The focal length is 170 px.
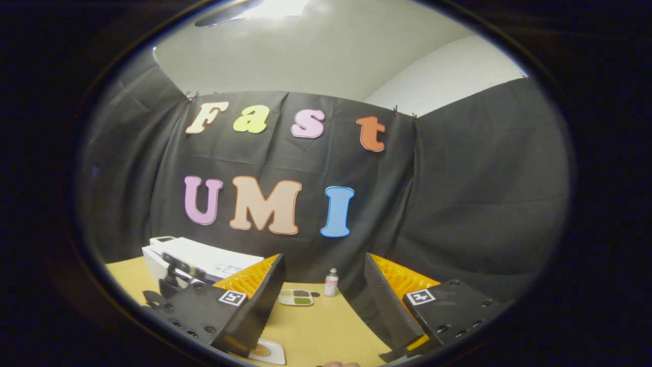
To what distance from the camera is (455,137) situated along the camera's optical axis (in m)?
0.654

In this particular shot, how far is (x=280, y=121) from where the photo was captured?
0.878 metres

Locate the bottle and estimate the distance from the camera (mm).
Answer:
(331, 282), 662 mm

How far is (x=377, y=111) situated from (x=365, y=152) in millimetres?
394

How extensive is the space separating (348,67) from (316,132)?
1689mm

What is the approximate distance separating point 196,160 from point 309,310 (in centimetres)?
107.1

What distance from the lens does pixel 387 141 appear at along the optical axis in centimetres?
98.2

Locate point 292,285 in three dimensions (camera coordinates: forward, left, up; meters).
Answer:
(0.730, 0.193, -0.610)

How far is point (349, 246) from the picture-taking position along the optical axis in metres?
0.856

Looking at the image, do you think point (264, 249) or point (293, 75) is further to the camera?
point (293, 75)

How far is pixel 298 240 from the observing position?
2.652ft

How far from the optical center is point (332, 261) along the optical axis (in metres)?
0.830

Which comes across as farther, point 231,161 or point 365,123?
point 365,123

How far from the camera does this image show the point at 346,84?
2.029 metres

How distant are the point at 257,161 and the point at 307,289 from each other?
2.713 feet

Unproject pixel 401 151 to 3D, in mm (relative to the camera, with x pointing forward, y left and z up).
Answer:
(965, -479, 265)

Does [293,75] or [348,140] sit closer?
[348,140]

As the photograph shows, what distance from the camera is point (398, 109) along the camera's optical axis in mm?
1114

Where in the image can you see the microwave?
[204, 257]
